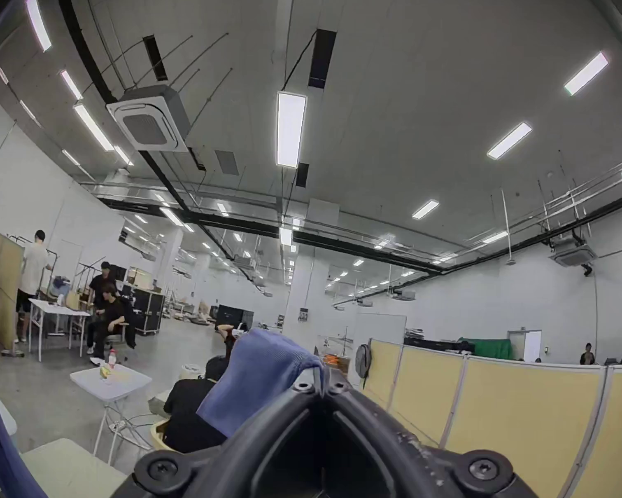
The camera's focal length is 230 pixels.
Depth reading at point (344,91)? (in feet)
approximately 11.7 feet

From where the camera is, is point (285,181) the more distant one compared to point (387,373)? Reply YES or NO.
YES

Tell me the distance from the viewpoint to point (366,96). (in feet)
approximately 11.7 feet

